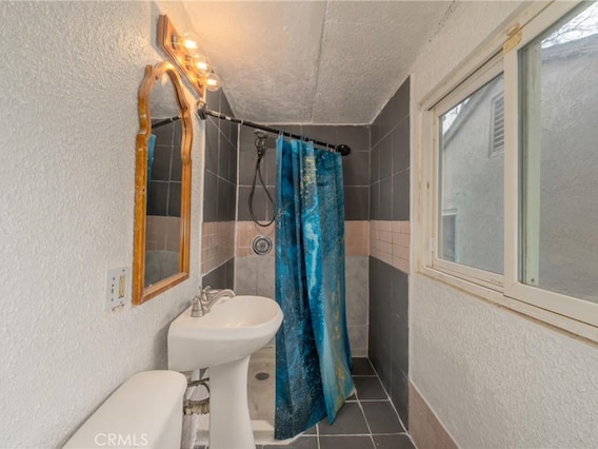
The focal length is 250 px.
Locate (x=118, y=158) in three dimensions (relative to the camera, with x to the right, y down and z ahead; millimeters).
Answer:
(-525, -192, 751)

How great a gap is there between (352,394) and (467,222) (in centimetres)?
143

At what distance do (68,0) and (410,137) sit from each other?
1526 millimetres

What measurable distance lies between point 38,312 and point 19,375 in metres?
0.11

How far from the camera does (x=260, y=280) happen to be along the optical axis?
2.25 meters

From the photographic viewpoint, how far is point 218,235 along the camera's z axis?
1745 millimetres

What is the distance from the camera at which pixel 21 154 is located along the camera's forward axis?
0.49 meters

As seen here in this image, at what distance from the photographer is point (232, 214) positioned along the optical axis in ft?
7.00

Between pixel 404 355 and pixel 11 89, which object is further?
pixel 404 355

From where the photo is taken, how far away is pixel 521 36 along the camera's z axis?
2.64ft

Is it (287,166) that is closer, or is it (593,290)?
(593,290)

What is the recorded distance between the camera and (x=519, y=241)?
2.72 feet

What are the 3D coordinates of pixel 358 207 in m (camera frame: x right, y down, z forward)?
(0.55, -0.16, 2.29)

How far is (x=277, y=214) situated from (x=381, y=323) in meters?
1.16

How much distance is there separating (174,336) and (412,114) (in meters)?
1.68

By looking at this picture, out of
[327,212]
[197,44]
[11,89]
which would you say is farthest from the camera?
[327,212]

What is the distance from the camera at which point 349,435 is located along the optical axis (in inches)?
57.5

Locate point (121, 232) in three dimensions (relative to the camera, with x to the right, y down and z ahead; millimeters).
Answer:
(-531, 24, 772)

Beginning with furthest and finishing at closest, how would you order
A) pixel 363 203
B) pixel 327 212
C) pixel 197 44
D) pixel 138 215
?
pixel 363 203
pixel 327 212
pixel 197 44
pixel 138 215

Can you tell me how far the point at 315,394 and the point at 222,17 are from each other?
2.11 metres

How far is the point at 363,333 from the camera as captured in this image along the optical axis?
227 cm

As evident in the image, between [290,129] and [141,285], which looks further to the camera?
[290,129]

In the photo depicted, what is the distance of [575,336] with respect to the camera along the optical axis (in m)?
0.61
